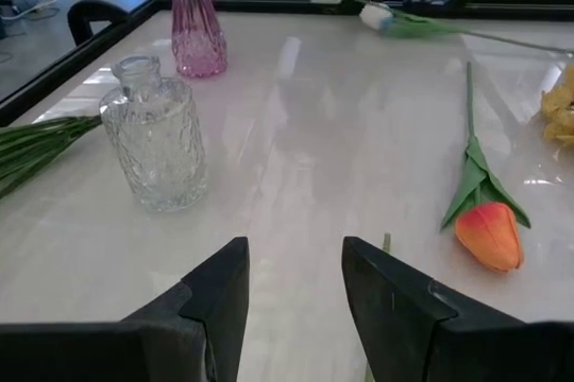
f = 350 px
[request] If the pink vase were nudged toward the picture's centre line, which way would it travel, right or left?
[reply] Right.
[request] If I draw an arrow from the pink vase to the gripper, does it point right or left?
[reply] Right.
